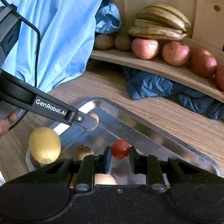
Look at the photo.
### How far away does the tray near column 153, row 136 sit from the point where this was shot? Use mm. Answer in a sentence.
The distance between the lens and the tray near column 153, row 136 is 210mm.

### How far away does the wooden table near column 187, row 131 sit from the point where this was shot? Use mm. Answer in a sentence.
The distance between the lens and the wooden table near column 187, row 131 is 219mm.

### How far away does the small red tomato near column 120, row 149 sit from the point where this was shot? Use mm. Answer in a sentence.
The distance between the lens and the small red tomato near column 120, row 149 is 133mm.

### How far away does the dark blue cloth near column 179, row 93 sit from the point where this was shot? Use mm. Answer in a sentence.
The distance between the lens and the dark blue cloth near column 179, row 93 is 261mm.

### How far away does the surface at column 150, row 170 sit from the point where this was shot? Use mm. Answer in a sentence.
The distance between the lens and the surface at column 150, row 170 is 69mm.

### How far away does the wooden shelf near column 170, row 72 sit from the point where this was shot? Use mm. Answer in a sentence.
The distance between the lens and the wooden shelf near column 170, row 72 is 247mm.

### Report the depth value at the yellow lemon near column 44, row 145. Use mm. Answer in a sentence.
From where the picture was taken, the yellow lemon near column 44, row 145 is about 165mm away.

